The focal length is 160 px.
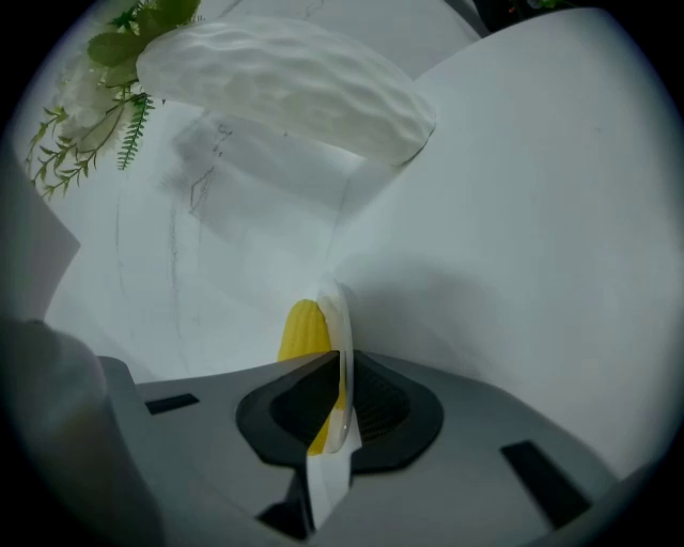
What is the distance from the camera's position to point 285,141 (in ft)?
0.535

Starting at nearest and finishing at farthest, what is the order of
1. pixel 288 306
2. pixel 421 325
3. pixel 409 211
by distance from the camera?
pixel 421 325, pixel 409 211, pixel 288 306

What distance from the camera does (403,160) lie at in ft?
0.355

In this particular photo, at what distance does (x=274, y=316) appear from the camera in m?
0.231

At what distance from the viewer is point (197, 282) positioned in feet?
0.579

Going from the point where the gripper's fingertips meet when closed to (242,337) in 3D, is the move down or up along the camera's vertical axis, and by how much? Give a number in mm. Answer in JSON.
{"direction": "down", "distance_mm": 50}

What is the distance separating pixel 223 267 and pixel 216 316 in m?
0.079

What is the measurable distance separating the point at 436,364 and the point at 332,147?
0.822 ft

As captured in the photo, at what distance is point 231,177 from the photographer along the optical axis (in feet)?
0.512

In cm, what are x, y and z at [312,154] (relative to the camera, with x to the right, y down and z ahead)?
(-3.9, -15.3, 17.9)

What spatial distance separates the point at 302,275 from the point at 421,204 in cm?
17.8

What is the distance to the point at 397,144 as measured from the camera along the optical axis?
90mm

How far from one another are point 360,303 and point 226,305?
193 millimetres

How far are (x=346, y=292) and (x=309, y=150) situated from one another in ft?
0.605

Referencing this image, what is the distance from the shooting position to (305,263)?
22.3cm

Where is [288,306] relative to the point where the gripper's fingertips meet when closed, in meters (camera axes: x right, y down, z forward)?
(-0.076, -0.002, 0.127)

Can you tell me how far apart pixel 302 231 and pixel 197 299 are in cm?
18.2

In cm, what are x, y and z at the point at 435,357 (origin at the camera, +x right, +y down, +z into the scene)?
(4.8, 4.4, 7.1)

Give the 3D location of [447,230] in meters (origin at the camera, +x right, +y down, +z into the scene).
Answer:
(0.056, -0.023, 0.077)

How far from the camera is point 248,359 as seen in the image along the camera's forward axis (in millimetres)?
238

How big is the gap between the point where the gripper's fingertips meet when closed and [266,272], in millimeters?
150

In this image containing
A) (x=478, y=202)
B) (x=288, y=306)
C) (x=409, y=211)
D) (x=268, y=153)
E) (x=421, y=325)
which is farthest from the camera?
(x=288, y=306)

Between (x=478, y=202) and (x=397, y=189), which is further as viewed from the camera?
(x=397, y=189)

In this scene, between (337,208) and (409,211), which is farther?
(337,208)

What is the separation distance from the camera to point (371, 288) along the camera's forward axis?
13.2cm

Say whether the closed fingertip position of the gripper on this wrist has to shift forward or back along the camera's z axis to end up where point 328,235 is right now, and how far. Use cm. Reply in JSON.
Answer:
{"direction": "forward", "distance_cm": 11.8}
